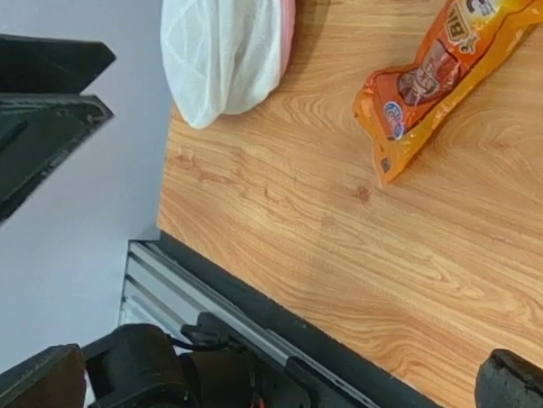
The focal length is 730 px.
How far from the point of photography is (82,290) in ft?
2.931

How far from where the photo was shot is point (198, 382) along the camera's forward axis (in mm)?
599

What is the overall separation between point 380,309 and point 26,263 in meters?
0.491

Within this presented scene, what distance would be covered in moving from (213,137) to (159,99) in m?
0.164

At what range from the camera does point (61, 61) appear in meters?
0.405

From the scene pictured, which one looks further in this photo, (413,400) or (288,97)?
(288,97)

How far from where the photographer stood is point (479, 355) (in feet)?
1.452

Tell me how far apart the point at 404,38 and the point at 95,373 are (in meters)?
0.344

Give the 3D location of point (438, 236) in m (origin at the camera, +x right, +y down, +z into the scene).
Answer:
(0.110, 0.022, 0.478)

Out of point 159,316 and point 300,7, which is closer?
point 300,7

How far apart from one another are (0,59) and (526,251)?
0.313 metres

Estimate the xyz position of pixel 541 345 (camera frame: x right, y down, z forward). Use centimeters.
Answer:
(15.5, 8.1, 40.7)

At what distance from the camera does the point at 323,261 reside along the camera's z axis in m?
0.581

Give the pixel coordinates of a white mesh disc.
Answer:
(231, 17)

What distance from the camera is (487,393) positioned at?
132mm

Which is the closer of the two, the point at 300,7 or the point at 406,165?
the point at 406,165

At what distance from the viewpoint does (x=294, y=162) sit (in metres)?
0.621

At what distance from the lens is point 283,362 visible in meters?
0.613
